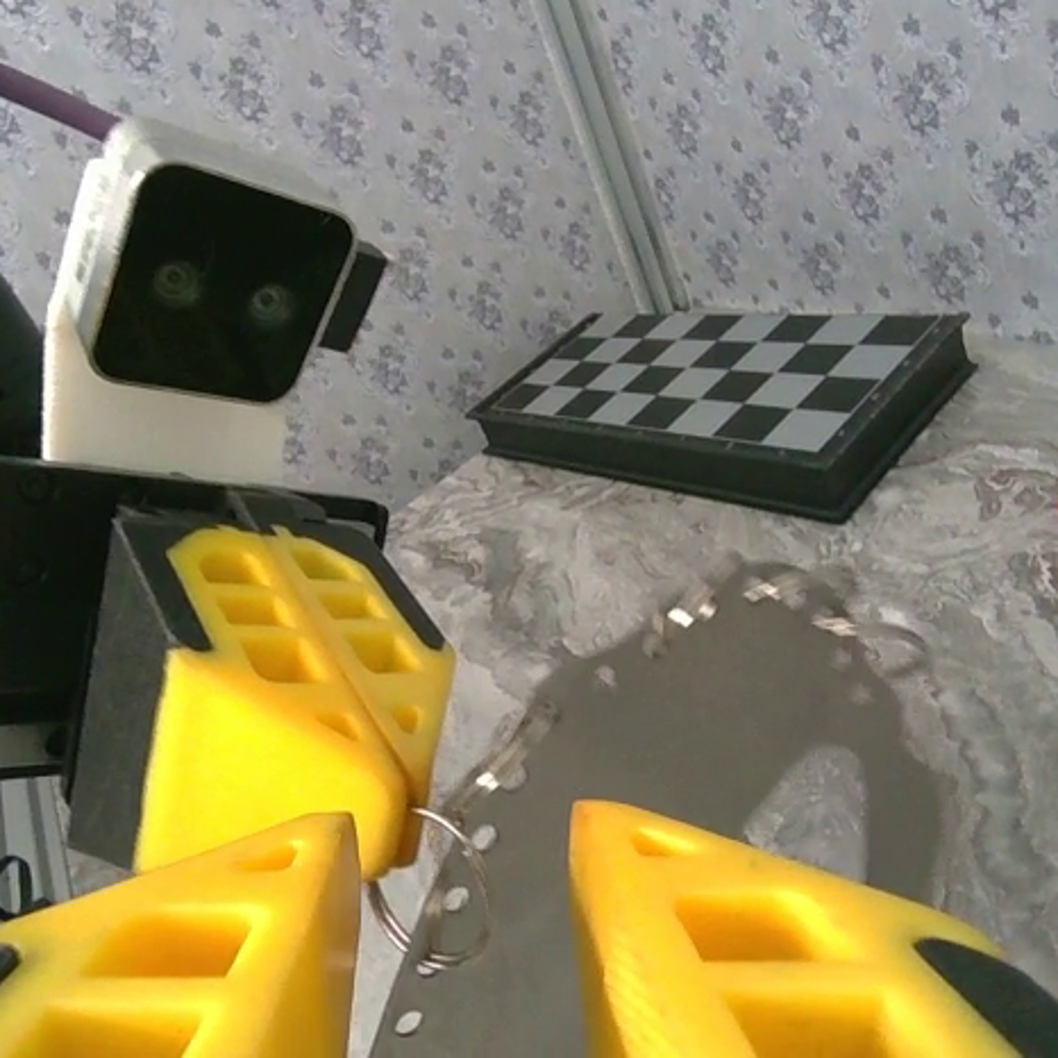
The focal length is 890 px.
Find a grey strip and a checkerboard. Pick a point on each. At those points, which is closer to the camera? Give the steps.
Grey strip: pixel (575, 42), depth ~ 80.4 cm
Checkerboard: pixel (782, 412), depth ~ 58.7 cm
Depths: 58.7 < 80.4
Closer: checkerboard
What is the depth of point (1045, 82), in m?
0.529
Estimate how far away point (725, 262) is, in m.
0.845
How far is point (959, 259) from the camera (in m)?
0.641
